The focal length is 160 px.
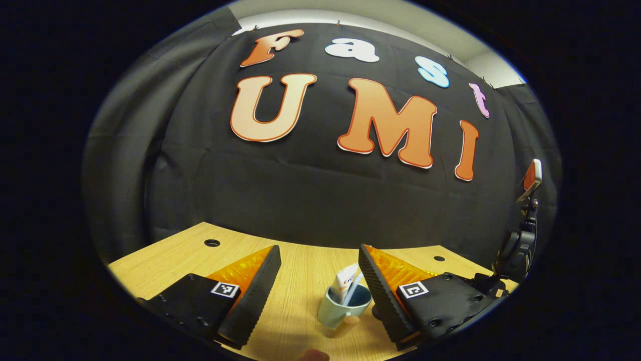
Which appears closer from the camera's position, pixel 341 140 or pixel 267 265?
pixel 267 265

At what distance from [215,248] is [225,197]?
0.239 meters

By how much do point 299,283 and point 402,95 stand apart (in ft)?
2.734

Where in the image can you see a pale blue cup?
[336,312]

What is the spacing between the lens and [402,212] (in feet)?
1.871

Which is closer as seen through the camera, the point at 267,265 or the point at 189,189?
the point at 267,265

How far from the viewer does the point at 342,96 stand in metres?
0.506

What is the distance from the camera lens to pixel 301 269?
415 mm

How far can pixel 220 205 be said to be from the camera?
56.5 centimetres

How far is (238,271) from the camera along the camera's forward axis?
87 millimetres

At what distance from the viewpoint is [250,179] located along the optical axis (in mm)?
550

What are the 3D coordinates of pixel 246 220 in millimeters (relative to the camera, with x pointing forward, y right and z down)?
(574, -285, 163)

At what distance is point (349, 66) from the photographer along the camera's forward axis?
1.580 feet

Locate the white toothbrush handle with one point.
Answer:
[349,294]

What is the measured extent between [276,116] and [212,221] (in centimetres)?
56.5

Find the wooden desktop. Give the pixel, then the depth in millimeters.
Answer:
[300,281], 357 millimeters

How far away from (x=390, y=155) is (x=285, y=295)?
59.7 centimetres

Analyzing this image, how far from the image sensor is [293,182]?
55.1cm

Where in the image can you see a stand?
(528,183)

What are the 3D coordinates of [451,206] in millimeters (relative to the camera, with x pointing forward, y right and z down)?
(568, 641, 125)
